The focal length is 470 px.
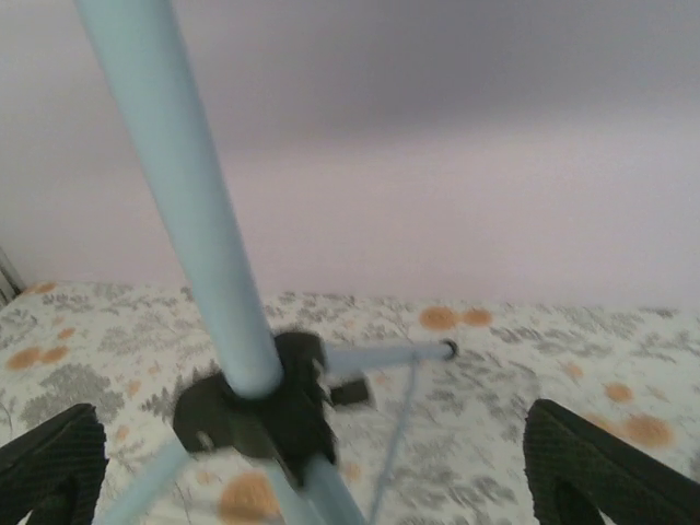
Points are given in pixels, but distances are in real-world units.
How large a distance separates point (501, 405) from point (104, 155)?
497 mm

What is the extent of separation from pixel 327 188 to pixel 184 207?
1.250 feet

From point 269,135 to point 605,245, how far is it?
34.0 cm

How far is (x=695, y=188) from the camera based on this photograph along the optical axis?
0.42 meters

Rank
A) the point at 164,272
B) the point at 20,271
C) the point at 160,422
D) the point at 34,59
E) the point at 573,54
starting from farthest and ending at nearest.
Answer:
the point at 20,271 → the point at 164,272 → the point at 34,59 → the point at 160,422 → the point at 573,54

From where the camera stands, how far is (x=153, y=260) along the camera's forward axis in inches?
23.86

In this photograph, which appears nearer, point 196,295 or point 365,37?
point 196,295

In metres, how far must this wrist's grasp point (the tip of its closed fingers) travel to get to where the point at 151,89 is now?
0.08

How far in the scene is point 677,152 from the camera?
405mm

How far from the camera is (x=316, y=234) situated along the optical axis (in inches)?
20.68

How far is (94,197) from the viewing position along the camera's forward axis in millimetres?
563

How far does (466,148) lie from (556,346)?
8.16 inches

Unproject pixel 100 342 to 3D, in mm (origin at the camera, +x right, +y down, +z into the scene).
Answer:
(-305, 98, 545)

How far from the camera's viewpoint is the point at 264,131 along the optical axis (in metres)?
0.47

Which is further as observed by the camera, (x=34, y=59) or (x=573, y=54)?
(x=34, y=59)

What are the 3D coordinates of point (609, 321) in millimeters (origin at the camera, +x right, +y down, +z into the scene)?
(255, 58, 485)

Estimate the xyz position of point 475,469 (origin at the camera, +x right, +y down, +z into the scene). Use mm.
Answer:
(96, 161, 371)

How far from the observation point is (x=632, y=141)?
406mm

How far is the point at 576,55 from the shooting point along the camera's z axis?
37.8 centimetres

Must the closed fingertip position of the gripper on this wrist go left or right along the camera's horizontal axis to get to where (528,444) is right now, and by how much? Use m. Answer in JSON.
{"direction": "right", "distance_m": 0.042}

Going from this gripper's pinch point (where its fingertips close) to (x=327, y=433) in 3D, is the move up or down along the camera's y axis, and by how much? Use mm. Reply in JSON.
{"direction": "down", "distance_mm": 20}

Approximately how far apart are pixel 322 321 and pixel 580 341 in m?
0.26

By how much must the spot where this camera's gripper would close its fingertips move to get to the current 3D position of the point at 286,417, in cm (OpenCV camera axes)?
(-1.4, 1.4, 5.0)

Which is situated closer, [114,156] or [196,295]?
[196,295]

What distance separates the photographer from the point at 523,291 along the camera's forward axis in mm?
512

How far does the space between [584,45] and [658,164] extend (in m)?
0.12

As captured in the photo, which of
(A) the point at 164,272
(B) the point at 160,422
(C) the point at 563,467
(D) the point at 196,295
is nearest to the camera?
(C) the point at 563,467
